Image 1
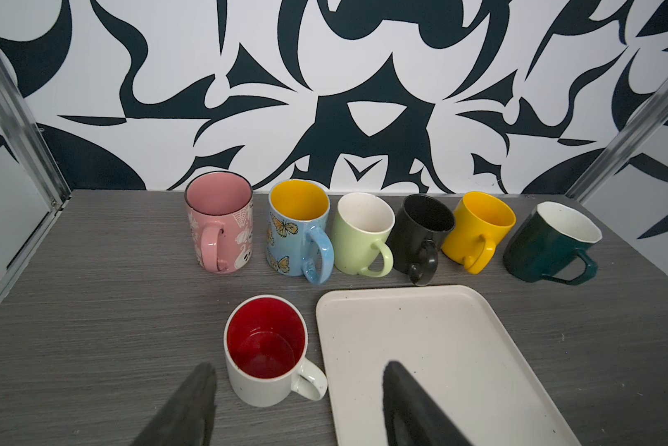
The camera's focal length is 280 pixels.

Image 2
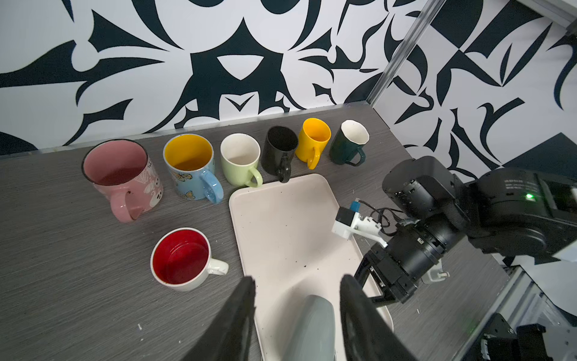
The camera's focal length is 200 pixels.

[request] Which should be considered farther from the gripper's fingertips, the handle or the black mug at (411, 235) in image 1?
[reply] black mug
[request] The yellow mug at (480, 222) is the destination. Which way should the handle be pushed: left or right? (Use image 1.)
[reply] right
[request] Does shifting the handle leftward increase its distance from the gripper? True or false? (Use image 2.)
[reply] True
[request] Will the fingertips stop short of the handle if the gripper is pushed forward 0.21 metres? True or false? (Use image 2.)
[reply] True
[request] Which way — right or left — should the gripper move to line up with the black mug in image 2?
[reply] left
